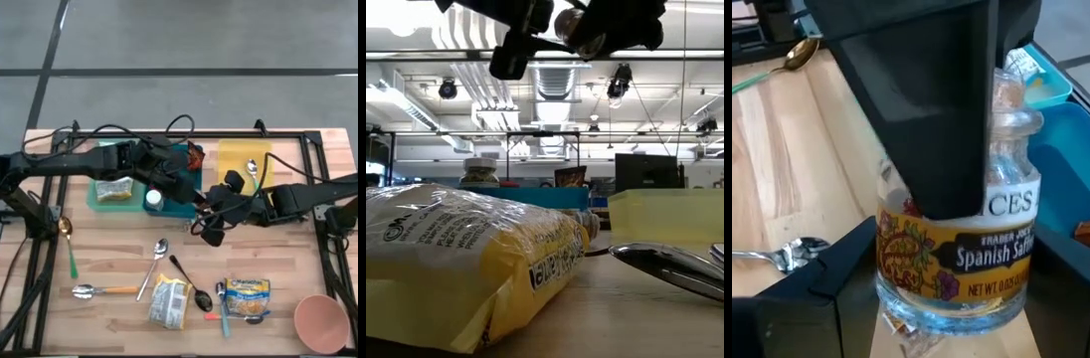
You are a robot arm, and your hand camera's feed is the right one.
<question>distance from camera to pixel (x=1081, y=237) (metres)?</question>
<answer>~0.35 m</answer>
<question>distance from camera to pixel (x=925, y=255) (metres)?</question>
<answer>~0.07 m</answer>
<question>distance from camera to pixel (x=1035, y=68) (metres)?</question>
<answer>~0.44 m</answer>
